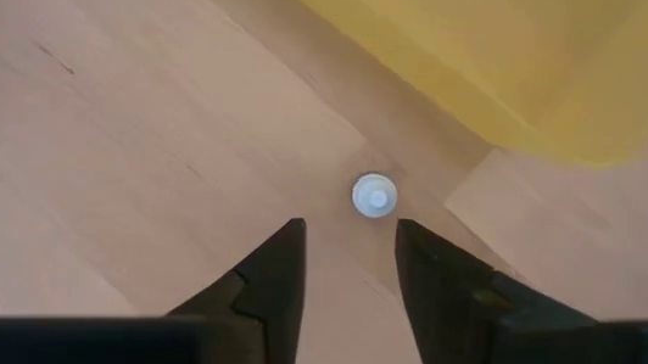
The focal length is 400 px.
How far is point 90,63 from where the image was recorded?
193 mm

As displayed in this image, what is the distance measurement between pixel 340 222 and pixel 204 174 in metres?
0.070

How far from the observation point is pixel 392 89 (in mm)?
188

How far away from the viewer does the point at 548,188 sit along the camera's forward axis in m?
0.187

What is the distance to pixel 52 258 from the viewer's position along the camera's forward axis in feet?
0.645

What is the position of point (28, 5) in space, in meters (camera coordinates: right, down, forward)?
(-0.148, -0.089, 0.194)

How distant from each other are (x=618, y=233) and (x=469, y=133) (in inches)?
3.32

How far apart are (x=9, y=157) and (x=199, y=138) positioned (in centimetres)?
9.8

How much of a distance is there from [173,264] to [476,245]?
0.147 m

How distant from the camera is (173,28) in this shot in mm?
191

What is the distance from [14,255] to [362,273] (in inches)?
6.91

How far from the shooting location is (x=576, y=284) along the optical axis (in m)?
0.187

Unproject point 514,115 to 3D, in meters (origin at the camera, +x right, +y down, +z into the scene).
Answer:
(0.090, -0.032, 0.186)

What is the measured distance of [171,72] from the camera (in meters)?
0.192

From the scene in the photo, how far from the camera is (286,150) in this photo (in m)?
0.191

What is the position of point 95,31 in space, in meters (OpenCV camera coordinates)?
(-0.113, -0.075, 0.193)

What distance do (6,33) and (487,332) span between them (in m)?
0.248

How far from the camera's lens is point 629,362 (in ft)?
0.122
